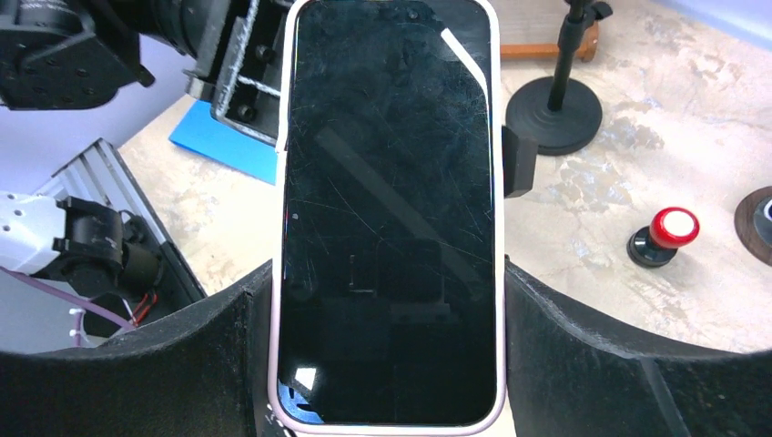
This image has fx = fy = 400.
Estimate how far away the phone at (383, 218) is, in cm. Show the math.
True span ≈ 7.0 cm
Endpoints: (283, 218), (502, 218)
Span in pixels = 502 - 283 = 219 px
Distance from the camera = focal length * true span / span in pixels = 400 * 7.0 / 219 = 12.8 cm
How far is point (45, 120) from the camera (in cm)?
58.5
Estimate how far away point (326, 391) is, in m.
0.120
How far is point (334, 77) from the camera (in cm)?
13.3
